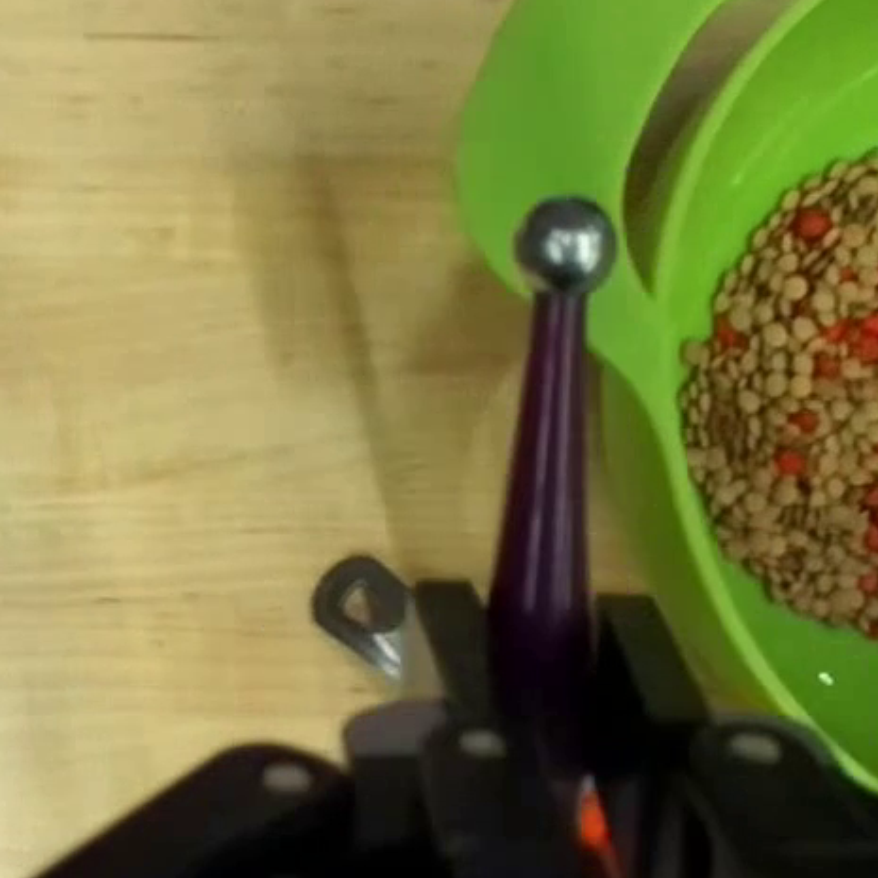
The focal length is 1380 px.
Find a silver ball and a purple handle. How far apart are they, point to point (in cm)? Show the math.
Silver ball: at (567, 231), depth ≈ 16.0 cm
Purple handle: at (542, 641), depth ≈ 16.0 cm
Offset in the image plane ≈ 4.7 cm
Depth offset = 16.0 − 16.0 = 0.0 cm
Straight-line distance = √(offset in the image plane² + depth offset²) = √(4.7² + 0.0²) = 4.7 cm
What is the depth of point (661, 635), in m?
0.155
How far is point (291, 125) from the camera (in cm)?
31.8
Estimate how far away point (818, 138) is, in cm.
31.5
